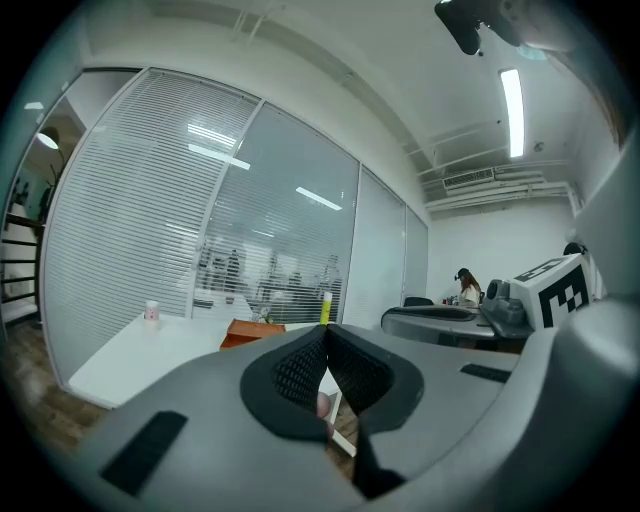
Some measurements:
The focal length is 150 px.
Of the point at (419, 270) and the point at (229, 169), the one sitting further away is the point at (419, 270).
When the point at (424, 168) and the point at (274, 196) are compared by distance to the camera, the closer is the point at (274, 196).
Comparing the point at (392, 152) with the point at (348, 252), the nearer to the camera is the point at (348, 252).
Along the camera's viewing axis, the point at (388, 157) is 182 cm out.
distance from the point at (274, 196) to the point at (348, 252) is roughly 73 cm
